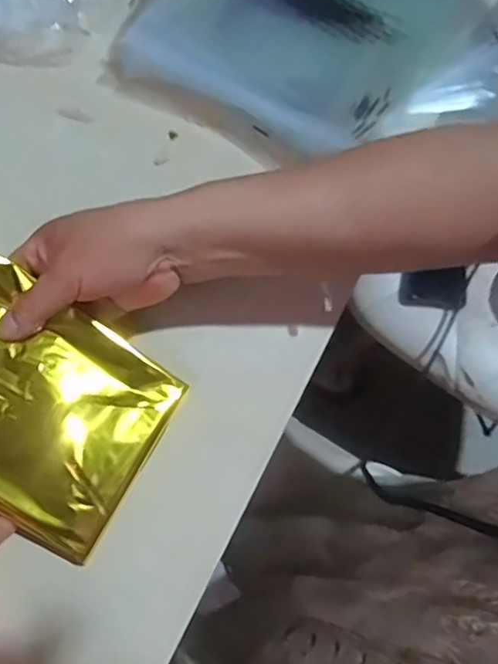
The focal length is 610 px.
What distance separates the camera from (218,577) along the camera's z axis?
663mm

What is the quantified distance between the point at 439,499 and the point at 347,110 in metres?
0.281

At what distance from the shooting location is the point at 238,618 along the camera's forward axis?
0.534 meters

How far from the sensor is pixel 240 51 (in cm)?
51.4

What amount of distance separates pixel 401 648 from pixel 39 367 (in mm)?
249

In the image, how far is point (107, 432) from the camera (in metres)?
0.364

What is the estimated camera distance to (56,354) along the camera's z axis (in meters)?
0.363

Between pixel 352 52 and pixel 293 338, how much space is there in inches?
9.41

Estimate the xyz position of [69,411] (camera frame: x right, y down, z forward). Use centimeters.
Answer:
(-11.2, 5.0, 35.9)

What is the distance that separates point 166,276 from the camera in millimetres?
359

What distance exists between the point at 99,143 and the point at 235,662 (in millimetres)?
422

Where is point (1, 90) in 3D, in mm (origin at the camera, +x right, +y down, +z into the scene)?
(-204, -193, 490)

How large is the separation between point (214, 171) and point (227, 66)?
88 mm

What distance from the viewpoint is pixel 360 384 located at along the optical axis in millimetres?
1301

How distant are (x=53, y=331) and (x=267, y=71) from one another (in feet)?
0.905

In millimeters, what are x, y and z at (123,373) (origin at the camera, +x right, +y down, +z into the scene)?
(-81, 27, 375)

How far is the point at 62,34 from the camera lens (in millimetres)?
526

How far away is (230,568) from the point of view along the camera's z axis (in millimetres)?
661
